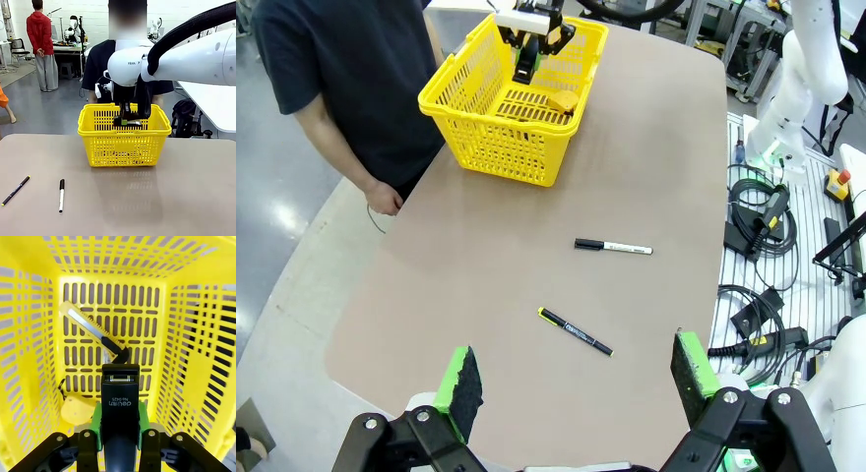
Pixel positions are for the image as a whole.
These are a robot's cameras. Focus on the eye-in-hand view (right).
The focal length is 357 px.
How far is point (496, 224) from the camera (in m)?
0.626
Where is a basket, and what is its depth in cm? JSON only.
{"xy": [503, 148], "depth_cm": 56.9}
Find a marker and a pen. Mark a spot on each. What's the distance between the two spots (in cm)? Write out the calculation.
Marker: at (612, 247), depth ≈ 60.7 cm
Pen: at (575, 331), depth ≈ 53.5 cm
Difference across the image ≈ 14.5 cm
Depth difference = 60.7 - 53.5 = 7.2 cm
Straight-line distance = √(difference across the image² + depth difference²) = √(14.5² + 7.2²) = 16.2 cm
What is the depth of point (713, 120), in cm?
79.1
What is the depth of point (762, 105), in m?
2.019
